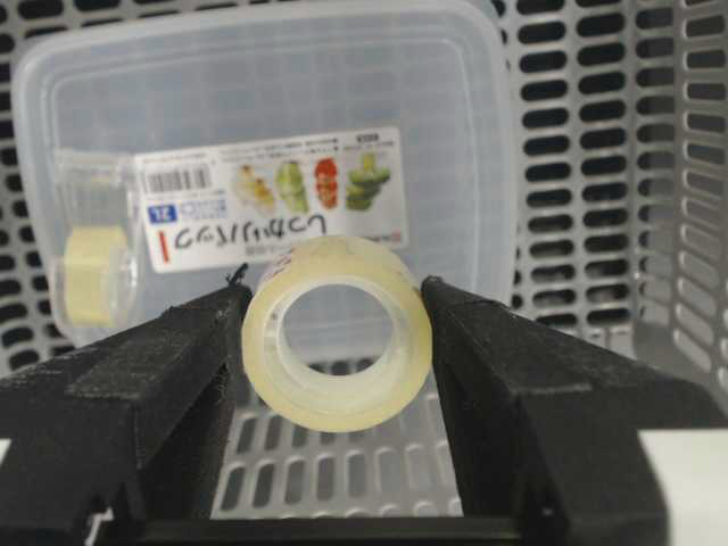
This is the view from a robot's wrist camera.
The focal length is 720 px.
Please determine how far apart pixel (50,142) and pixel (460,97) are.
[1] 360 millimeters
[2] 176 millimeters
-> 2
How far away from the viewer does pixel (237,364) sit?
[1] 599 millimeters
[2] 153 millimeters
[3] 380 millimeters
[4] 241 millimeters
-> 2
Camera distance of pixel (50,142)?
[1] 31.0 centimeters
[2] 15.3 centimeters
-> 1
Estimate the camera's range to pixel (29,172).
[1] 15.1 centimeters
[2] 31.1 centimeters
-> 2
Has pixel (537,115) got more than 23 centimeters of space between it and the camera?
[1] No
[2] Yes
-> 2
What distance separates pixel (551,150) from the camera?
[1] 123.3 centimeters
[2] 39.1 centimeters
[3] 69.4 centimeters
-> 2
